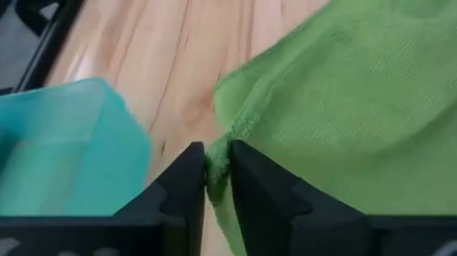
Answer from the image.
[request] For the teal basket seen at column 39, row 153 to end up at the green towel seen at column 360, row 102, does it shift right or left?
a: right
b: left
[reply] a
[request] Does the teal basket seen at column 39, row 153 have to move farther from or closer to the camera to get to the green towel seen at column 360, row 102?
a: farther
b: closer
[reply] b
[request] In the wrist camera image, which vertical direction is the green towel seen at column 360, row 102 from the teal basket seen at column 39, row 153? Pick down or up.
a: down
b: up
[reply] b
